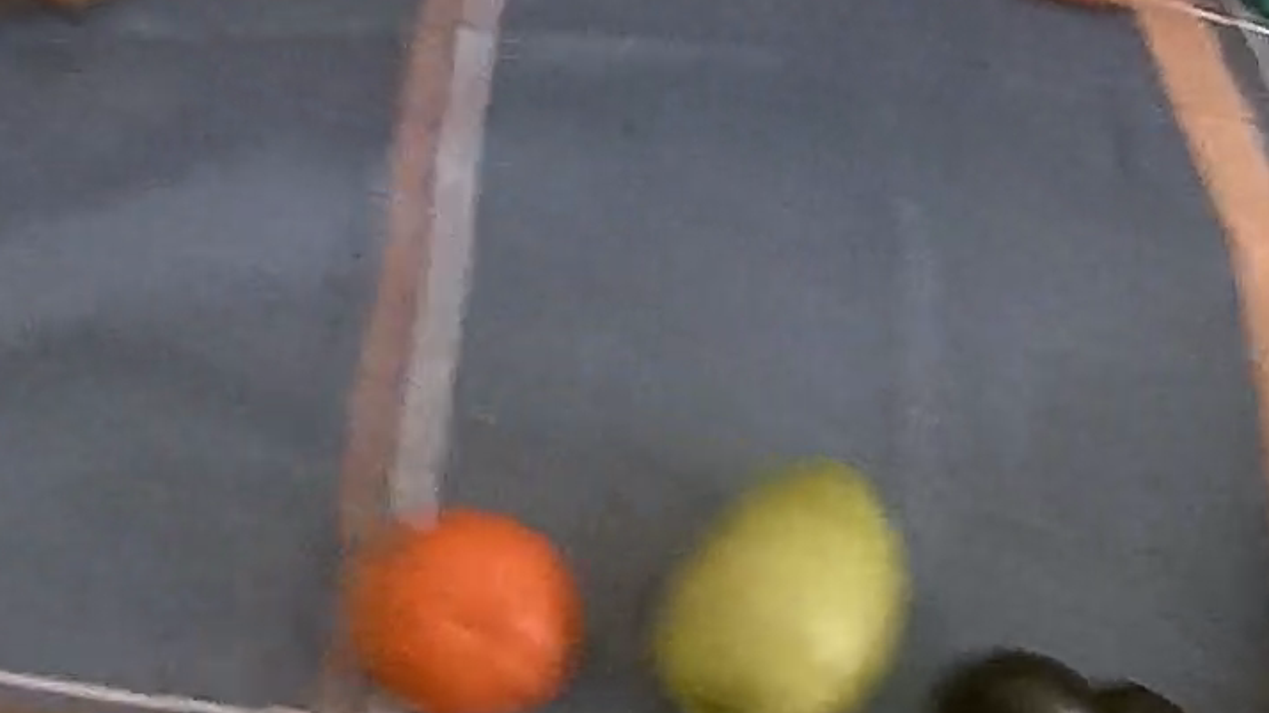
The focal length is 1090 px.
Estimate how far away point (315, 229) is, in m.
0.24
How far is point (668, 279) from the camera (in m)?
0.23
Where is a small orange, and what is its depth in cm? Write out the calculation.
Pixel: (467, 605)
Opposite edges: (350, 618), (581, 618)
Size in the image = 581 - 350 = 231 px
Real size ≈ 3.9 cm
Depth = focal length * real size / size in the image = 1090 * 3.9 / 231 = 18.4 cm
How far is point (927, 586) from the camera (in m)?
0.20
